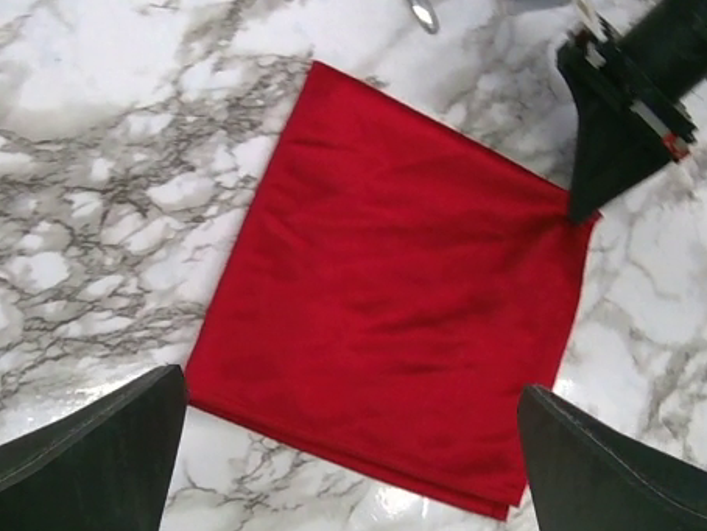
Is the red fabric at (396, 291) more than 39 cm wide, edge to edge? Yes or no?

No

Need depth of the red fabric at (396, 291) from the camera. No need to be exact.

40 cm

